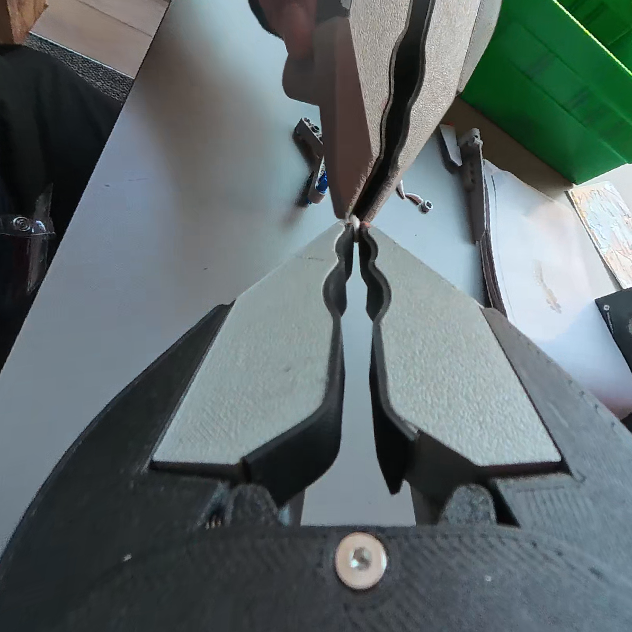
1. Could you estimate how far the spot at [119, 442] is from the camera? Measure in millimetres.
The camera is 73 mm from the spot at [119, 442].
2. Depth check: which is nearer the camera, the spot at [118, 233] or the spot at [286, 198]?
Pretty sure it's the spot at [118, 233].
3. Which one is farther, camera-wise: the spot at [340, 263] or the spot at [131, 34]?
Probably the spot at [131, 34].
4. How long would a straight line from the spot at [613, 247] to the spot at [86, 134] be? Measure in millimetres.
It's about 502 mm.
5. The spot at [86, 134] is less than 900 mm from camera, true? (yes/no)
yes
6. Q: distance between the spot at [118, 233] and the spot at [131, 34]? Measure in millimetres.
They're about 1228 mm apart.
